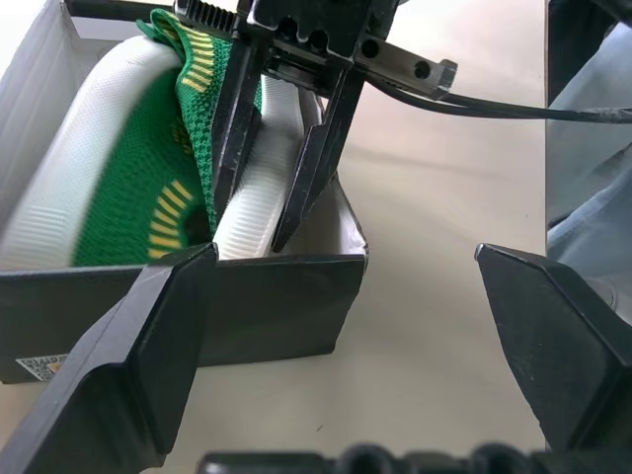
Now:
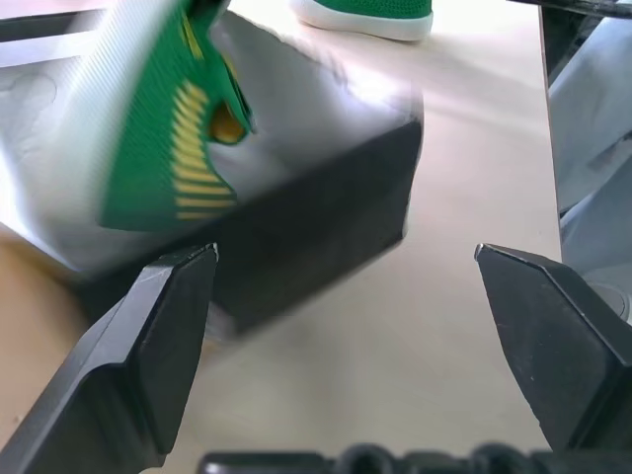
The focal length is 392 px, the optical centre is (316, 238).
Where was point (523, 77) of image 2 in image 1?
[526, 74]
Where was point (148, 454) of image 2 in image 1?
on the gripper
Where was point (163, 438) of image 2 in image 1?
on the gripper
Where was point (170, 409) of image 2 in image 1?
on the gripper
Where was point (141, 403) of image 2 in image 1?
on the gripper
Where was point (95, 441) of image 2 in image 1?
on the gripper
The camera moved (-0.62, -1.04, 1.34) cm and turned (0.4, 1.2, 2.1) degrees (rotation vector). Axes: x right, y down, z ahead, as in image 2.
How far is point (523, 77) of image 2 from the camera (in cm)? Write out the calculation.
Same point in image 1: (526, 74)
Lens distortion: small
Corrected for the turn = (526, 74) rotated by (-0.4, -1.2, -2.1) degrees = (509, 72)
Disparity in x = 509 - 523 = -14 px
Pixels from centre = 509 - 316 = 193 px
Depth = (focal length * move right - pixels from centre * move ahead) / disparity = (392 * (-0.62) - 193 * 1.34) / (-14) = (-243.04 - 258.62) / (-14) = -501.66 / (-14) = 35.8 cm
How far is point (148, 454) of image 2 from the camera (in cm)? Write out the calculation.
Same point in image 1: it moves with the camera, so can't triangulate
Depth by eye ≈ 7.0 cm
